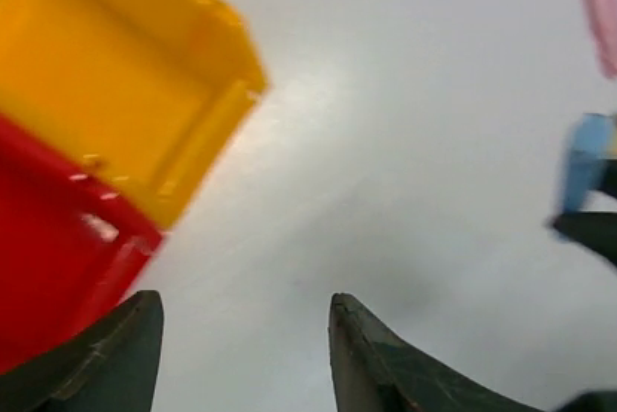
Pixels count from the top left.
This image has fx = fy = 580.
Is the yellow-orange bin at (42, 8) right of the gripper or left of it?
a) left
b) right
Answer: a
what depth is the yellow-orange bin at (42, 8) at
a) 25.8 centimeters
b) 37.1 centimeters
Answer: b
